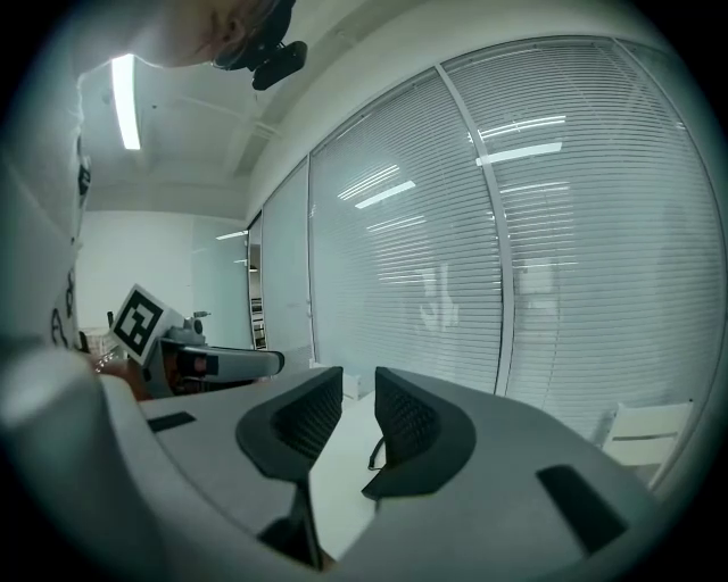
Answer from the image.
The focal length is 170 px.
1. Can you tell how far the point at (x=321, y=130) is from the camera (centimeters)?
115.5 centimeters
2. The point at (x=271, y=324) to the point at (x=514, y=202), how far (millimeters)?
2159 millimeters
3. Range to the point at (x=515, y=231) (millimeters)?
440 millimeters
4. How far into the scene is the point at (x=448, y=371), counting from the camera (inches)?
23.8 inches
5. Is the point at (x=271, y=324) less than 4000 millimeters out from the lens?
yep
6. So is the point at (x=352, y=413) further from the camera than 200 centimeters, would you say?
nope
